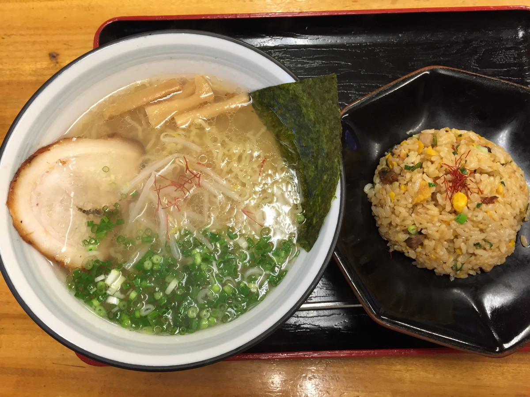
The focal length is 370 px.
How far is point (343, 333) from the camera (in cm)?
24.6
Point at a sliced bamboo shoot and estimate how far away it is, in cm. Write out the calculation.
Pixel: (143, 97)
Edges: (103, 113), (180, 82)
Apparent size = sqrt((180 - 103)^2 + (113 - 82)^2) = 83 px
Physical size: about 5.2 cm
Depth = focal length * physical size / apparent size = 370 * 5.2 / 83 = 23.2 cm
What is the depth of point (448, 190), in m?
0.248
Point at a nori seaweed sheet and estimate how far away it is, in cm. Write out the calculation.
Pixel: (307, 142)
Edges: (296, 82), (310, 249)
Apparent size = sqrt((310 - 296)^2 + (249 - 82)^2) = 168 px
Physical size: about 9.4 cm
Depth = focal length * physical size / apparent size = 370 * 9.4 / 168 = 20.7 cm
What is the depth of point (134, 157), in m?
0.235
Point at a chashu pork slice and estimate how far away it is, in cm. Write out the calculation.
Pixel: (69, 193)
Edges: (27, 241), (119, 137)
Apparent size = sqrt((119 - 27)^2 + (241 - 137)^2) = 139 px
Physical size: about 8.3 cm
Depth = focal length * physical size / apparent size = 370 * 8.3 / 139 = 22.1 cm
